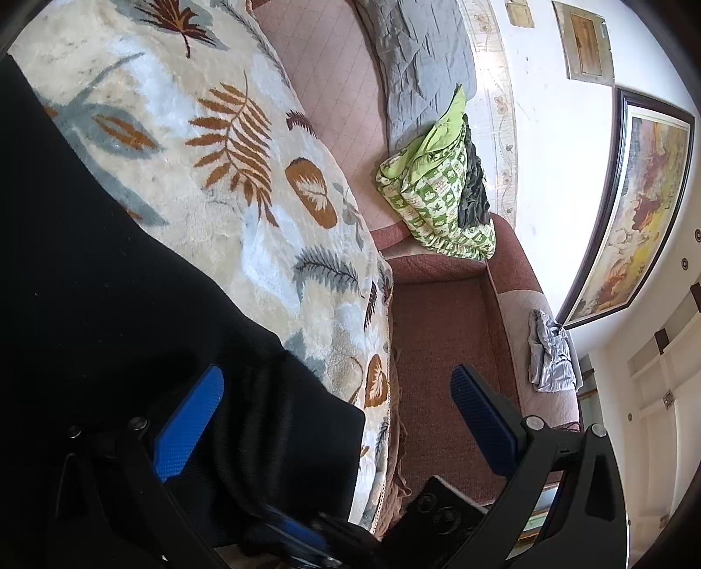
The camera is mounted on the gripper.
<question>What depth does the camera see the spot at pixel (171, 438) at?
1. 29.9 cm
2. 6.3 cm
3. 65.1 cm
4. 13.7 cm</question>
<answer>2</answer>
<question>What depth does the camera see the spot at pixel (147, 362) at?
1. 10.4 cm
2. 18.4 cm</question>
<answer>1</answer>
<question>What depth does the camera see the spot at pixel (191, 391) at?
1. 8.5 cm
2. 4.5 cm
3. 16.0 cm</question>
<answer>1</answer>
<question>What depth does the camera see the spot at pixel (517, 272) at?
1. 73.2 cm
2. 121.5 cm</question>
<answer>1</answer>
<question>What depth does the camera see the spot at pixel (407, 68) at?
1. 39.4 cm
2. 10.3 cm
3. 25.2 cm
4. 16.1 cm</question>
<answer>1</answer>
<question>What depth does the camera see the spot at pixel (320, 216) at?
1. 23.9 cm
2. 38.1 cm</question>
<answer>2</answer>
